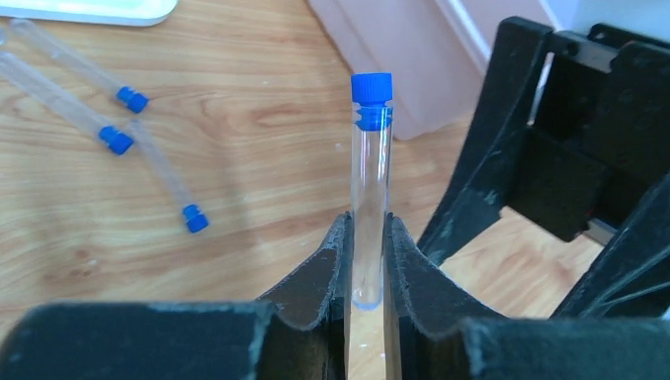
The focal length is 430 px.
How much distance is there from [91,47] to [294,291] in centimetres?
28.8

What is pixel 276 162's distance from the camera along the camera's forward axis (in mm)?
351

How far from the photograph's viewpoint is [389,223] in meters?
0.14

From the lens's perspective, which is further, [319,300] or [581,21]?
[581,21]

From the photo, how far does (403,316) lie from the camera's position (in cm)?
7.1

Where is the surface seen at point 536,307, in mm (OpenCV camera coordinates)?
(239, 140, 491)

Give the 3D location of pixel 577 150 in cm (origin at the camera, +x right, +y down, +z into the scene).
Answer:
(10.8, -1.7, 17.9)

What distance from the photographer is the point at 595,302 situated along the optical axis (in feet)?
0.45

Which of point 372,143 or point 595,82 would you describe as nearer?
point 372,143

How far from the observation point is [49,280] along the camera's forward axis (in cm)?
24.2

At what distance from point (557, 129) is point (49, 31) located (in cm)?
31.0

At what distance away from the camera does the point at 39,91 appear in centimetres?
26.8

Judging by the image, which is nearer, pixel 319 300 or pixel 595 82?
pixel 319 300

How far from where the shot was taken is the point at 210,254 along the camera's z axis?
0.30 m

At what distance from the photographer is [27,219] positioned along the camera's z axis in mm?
246

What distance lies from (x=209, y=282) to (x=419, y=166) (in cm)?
25.4
